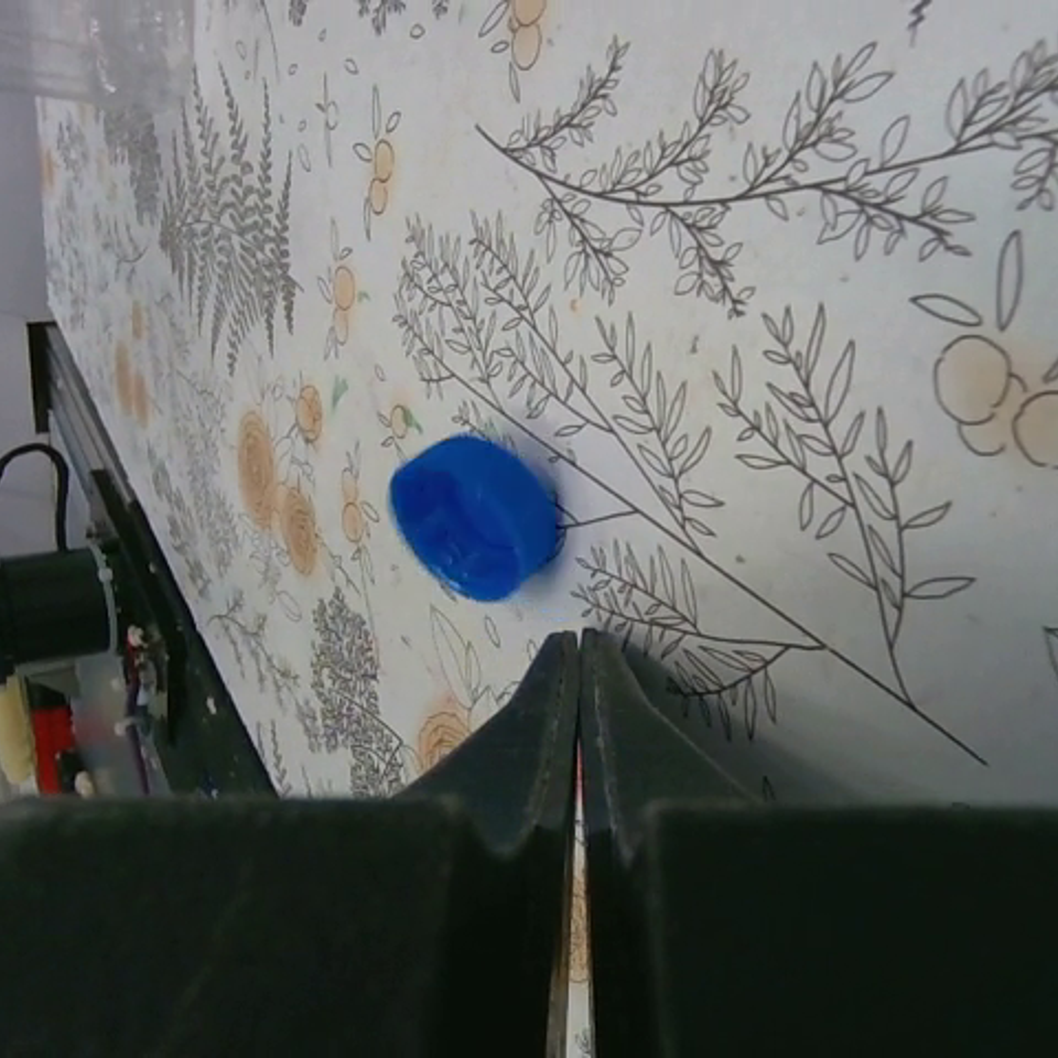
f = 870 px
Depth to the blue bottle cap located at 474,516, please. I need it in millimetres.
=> 157 millimetres
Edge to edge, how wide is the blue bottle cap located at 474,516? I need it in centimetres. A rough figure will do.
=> 3 centimetres
